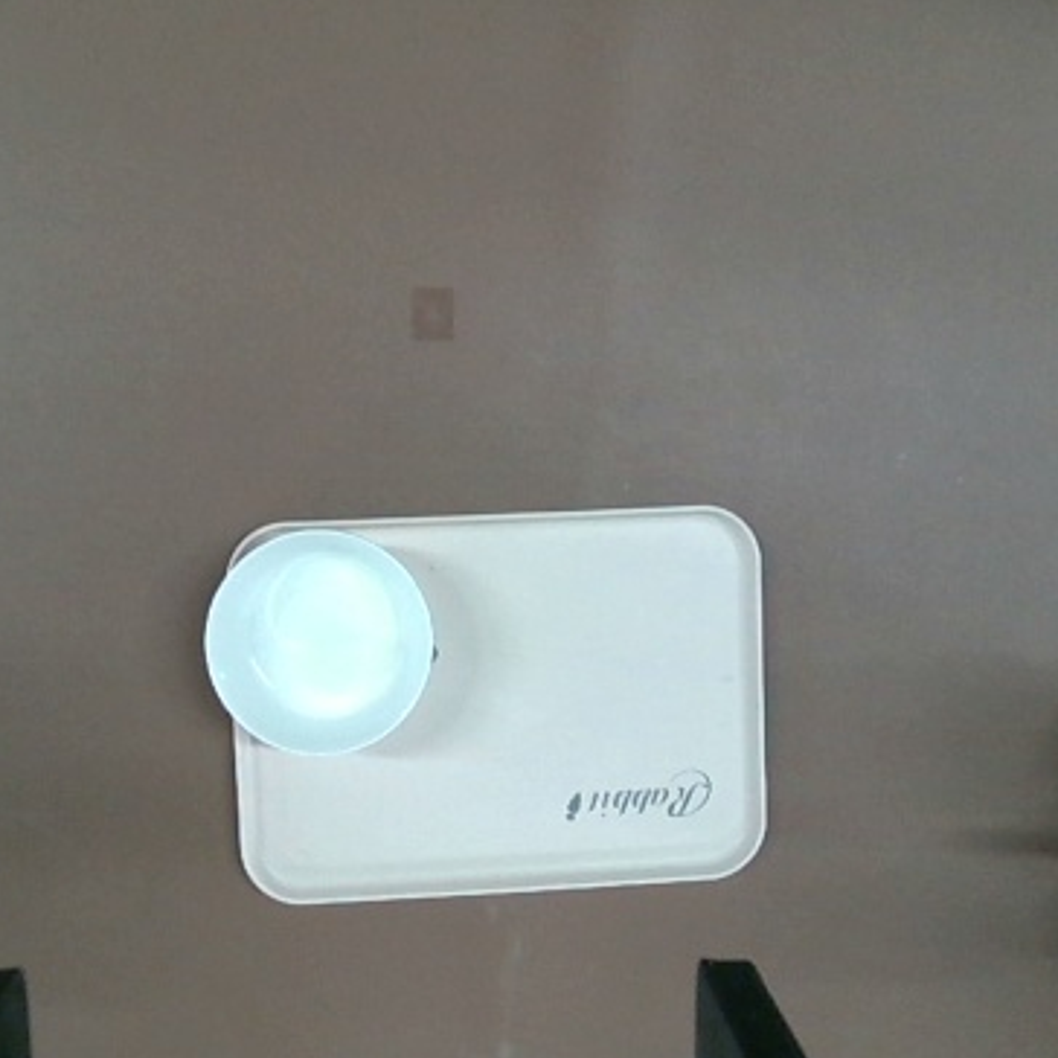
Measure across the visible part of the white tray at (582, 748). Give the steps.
Real span ≈ 21.8 cm
Edge pixels: (492, 518), (507, 890)
Span in the image = √((507 - 492)² + (890 - 518)²) = 372 px
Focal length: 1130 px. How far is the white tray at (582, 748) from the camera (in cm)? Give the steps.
Distance from the camera = focal length · real span / span in the image = 1130 · 21.8 / 372 = 66.2 cm
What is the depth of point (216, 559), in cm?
64.1
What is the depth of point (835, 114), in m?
0.644
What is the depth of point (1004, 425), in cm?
66.1
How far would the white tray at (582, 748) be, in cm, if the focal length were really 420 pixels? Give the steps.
Distance from the camera = focal length · real span / span in the image = 420 · 21.8 / 372 = 24.6 cm
